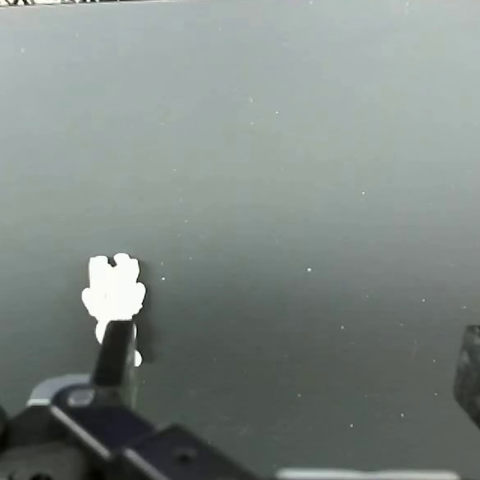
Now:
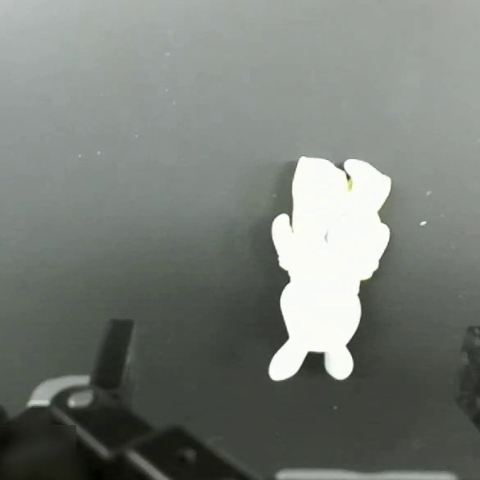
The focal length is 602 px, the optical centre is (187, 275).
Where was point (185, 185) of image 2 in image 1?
[37, 278]
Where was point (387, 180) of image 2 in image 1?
[135, 261]
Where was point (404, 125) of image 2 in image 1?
[140, 232]
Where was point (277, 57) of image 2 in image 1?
[69, 209]
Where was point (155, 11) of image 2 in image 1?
[3, 195]
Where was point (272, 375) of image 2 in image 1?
hidden
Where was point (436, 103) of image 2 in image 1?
[152, 220]
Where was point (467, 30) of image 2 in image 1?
[158, 184]
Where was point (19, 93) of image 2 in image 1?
out of view
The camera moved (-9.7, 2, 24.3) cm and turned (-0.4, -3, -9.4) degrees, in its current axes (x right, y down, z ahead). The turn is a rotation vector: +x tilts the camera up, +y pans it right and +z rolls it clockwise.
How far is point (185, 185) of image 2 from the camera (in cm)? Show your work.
Match in image 1: (37, 278)
Lens distortion: small
Without the rotation = (37, 278) rotated by (0.4, 3, 9.4) degrees = (72, 252)
Shift in x = 72 - 185 = -113 px
Pixels from centre = 72 - 187 = -115 px
Depth = (focal length * move right - pixels from centre * move ahead) / shift = (602 * (-9.7) - (-115) * 24.3) / (-113) = (-5839.4 - (-2794.5)) / (-113) = -3044.9 / (-113) = 26.9 cm
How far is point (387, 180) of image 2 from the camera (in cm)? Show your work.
Match in image 1: (135, 261)
Lens distortion: small
Without the rotation = (135, 261) rotated by (0.4, 3, 9.4) degrees = (170, 251)
Shift in x = 170 - 387 = -217 px
Pixels from centre = 170 - 187 = -17 px
Depth = (focal length * move right - pixels from centre * move ahead) / shift = (602 * (-9.7) - (-17) * 24.3) / (-217) = (-5839.4 - (-413.1)) / (-217) = -5426.3 / (-217) = 25.0 cm
